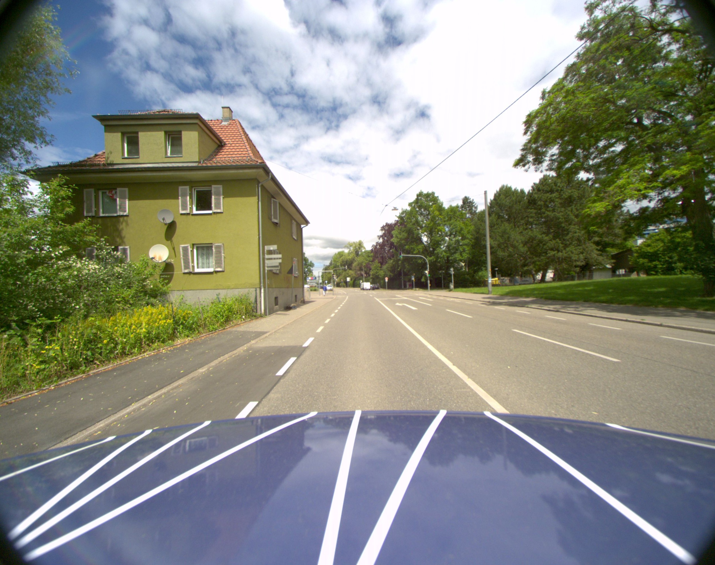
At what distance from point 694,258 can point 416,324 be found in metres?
12.2

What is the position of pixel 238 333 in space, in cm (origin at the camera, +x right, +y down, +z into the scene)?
(-420, 166, 875)

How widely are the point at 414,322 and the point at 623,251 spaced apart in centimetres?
5249

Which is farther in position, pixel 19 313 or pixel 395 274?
pixel 395 274

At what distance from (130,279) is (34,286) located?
3.78 meters

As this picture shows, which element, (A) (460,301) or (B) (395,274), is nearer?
(A) (460,301)

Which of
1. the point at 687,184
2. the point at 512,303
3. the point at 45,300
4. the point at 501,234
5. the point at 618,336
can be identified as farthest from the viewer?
the point at 501,234

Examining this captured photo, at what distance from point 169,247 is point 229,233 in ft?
9.38

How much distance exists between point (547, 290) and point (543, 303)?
731 cm

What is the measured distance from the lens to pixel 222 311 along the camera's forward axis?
29.9 ft

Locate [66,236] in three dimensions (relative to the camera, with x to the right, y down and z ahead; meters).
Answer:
(-6.12, -1.02, 5.25)

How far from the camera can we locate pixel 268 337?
8.20 metres

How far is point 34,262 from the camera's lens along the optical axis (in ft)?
16.2

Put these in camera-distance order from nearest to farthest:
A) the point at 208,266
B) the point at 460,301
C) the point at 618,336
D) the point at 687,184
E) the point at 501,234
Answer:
the point at 618,336
the point at 687,184
the point at 208,266
the point at 460,301
the point at 501,234

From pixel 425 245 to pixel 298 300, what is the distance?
38.1 m

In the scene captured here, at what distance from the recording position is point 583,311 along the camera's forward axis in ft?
37.7

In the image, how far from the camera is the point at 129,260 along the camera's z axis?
38.3 feet

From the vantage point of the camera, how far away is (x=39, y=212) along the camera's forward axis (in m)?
4.84

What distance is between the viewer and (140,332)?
19.2 ft

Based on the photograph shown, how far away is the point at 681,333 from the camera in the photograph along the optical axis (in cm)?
720

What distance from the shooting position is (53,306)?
190 inches

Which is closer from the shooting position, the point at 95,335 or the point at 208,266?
the point at 95,335

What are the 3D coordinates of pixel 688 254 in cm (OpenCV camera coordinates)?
(1673, -155, 1272)
